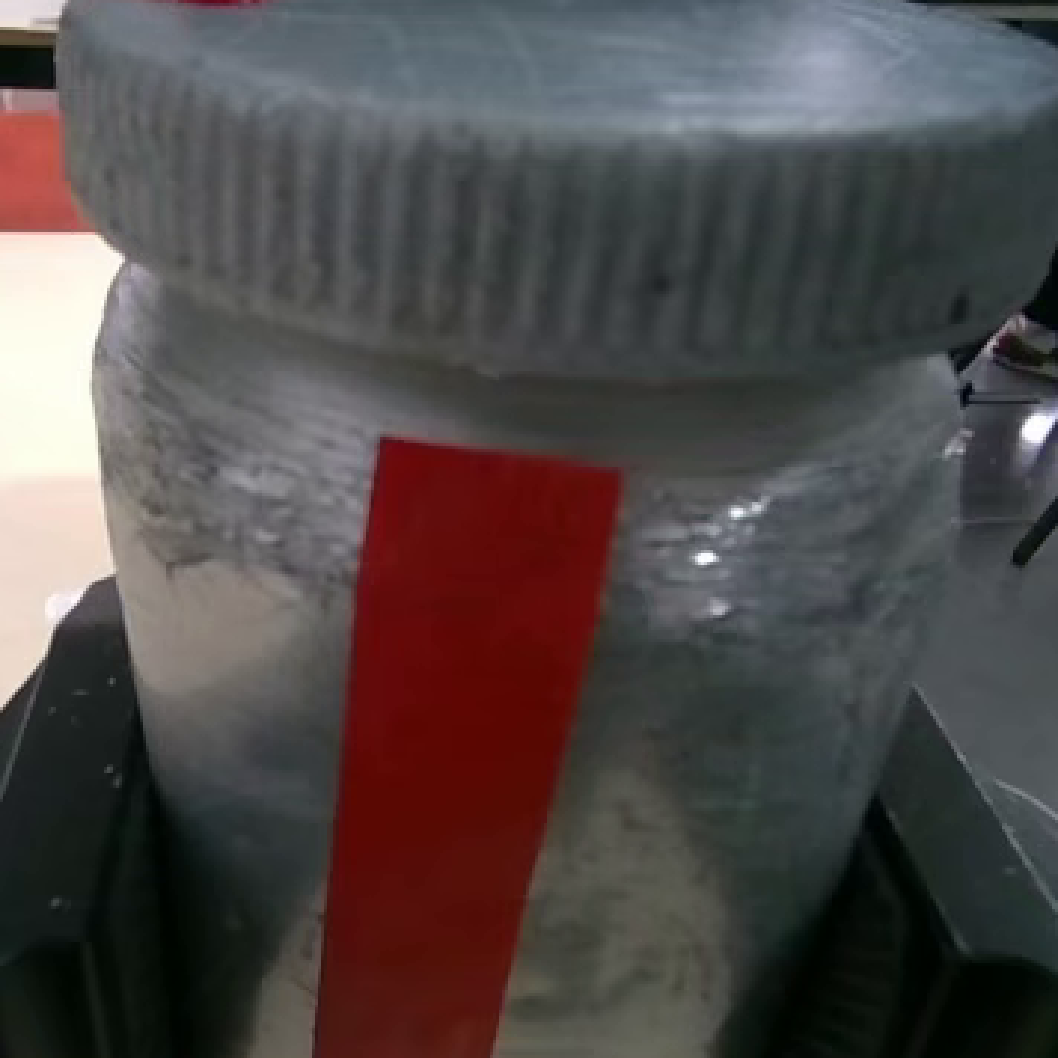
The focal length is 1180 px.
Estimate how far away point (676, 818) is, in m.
0.057
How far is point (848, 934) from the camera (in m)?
0.064
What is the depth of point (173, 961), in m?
0.071
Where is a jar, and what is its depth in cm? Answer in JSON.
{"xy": [536, 783], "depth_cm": 5.6}
